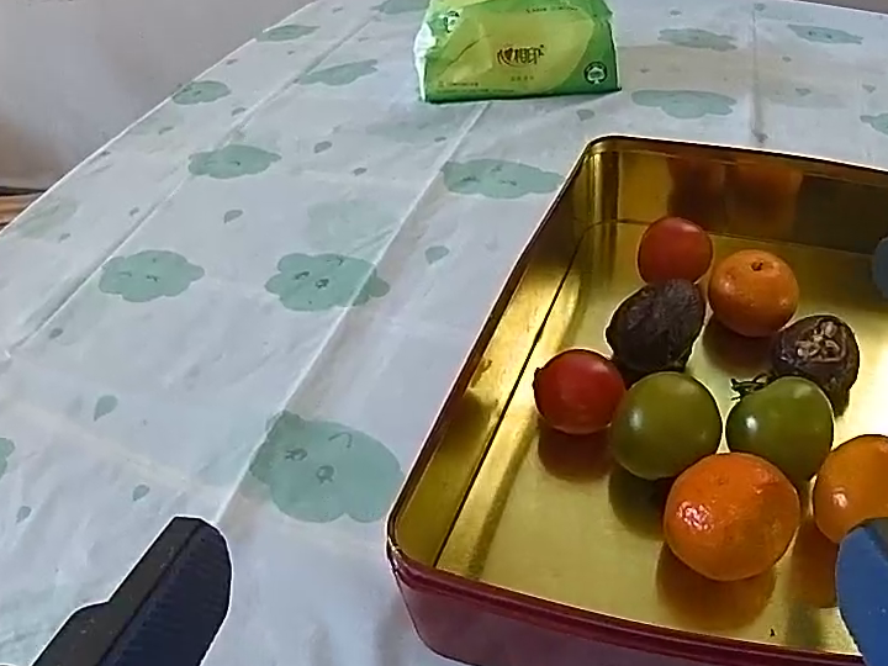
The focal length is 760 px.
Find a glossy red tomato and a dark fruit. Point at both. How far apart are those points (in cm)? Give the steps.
Glossy red tomato: at (576, 392), depth ≈ 25.9 cm
Dark fruit: at (651, 331), depth ≈ 27.8 cm
Difference in the image plane ≈ 3.5 cm
Depth difference = 27.8 − 25.9 = 1.9 cm
Straight-line distance = √(difference in the image plane² + depth difference²) = √(3.5² + 1.9²) = 4.0 cm
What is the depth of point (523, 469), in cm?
26.2
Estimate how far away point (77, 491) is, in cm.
25.7
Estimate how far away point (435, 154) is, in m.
0.446
